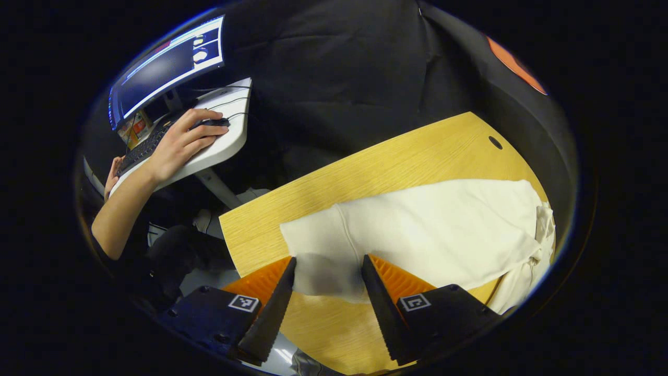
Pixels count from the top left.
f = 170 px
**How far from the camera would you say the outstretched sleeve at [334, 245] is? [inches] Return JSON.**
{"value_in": 5.8}

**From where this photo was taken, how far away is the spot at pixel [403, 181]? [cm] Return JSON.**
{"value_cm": 19.9}

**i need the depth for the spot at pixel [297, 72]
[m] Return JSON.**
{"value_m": 0.464}

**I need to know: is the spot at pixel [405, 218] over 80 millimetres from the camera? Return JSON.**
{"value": true}

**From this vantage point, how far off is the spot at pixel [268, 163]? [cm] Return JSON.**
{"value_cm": 90.1}

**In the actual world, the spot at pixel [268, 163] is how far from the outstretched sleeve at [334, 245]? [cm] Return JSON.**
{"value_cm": 87.6}

